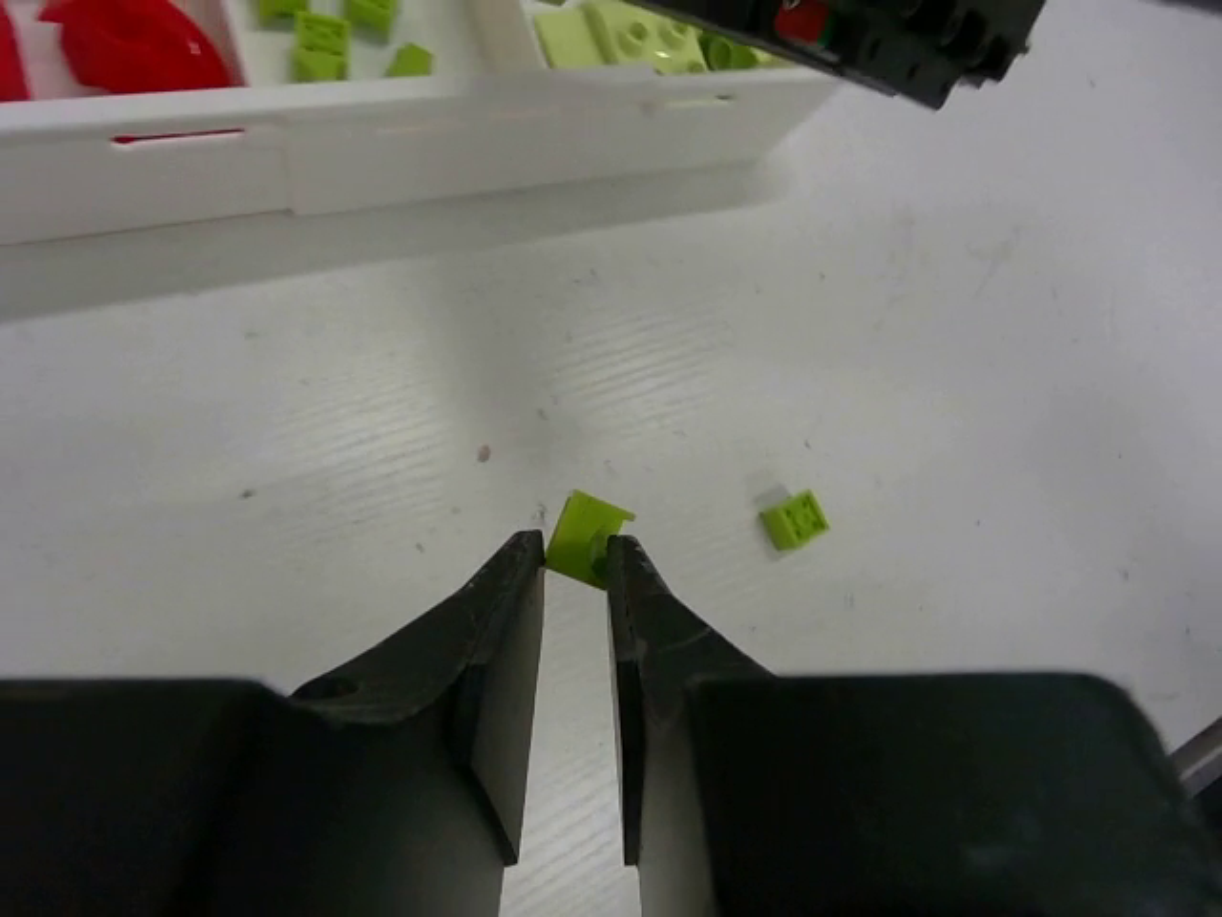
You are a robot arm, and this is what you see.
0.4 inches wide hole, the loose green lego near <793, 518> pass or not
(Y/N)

N

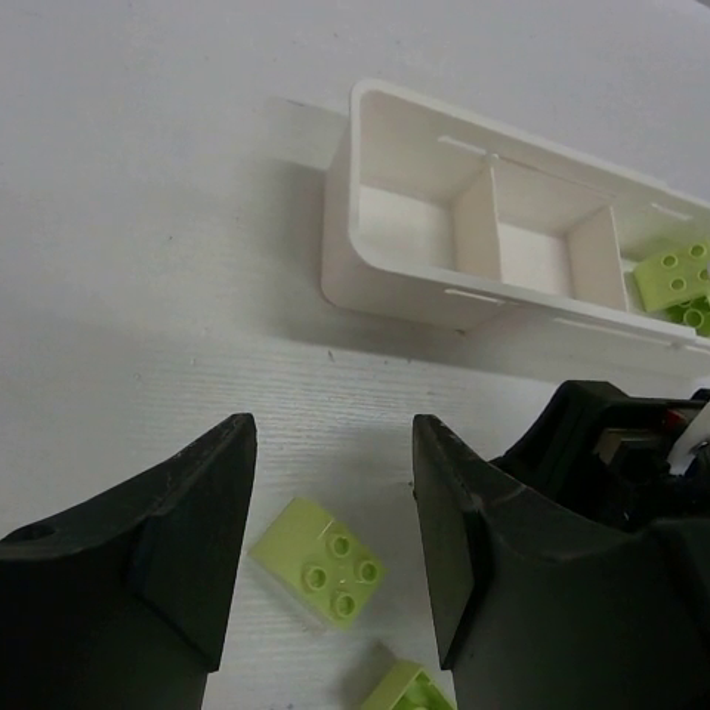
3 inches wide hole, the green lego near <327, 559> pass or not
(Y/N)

Y

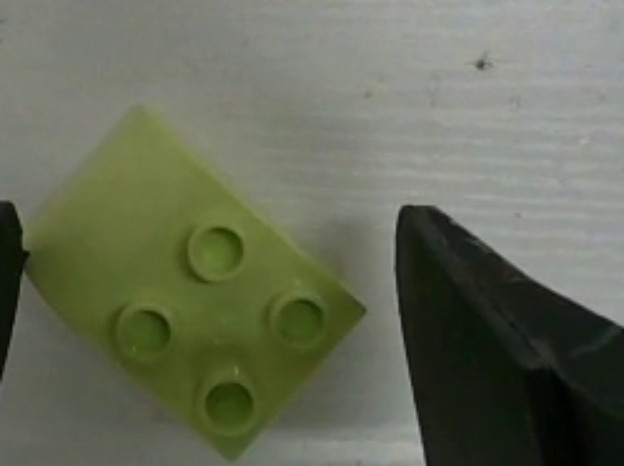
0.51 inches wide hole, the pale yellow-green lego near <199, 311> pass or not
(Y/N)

N

